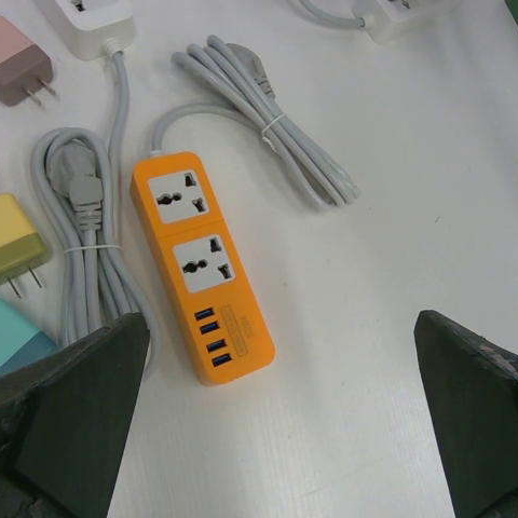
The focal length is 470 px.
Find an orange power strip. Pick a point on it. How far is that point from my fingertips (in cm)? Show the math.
Where the fingertips would meet: at (280, 319), depth ≈ 14.9 cm
Orange power strip: at (201, 270), depth ≈ 30.7 cm
Forward = object depth − fingertip depth = 30.7 − 14.9 = 15.8 cm
Right of the fingertips ≈ -5.4 cm
Down from the fingertips ≈ -1.2 cm
Straight-line distance = √(forward² + right² + down²) = √(15.8² + (-5.4)² + (-1.2)²) = 16.7 cm
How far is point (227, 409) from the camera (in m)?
0.319
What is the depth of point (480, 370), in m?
0.098
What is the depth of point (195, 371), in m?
0.308
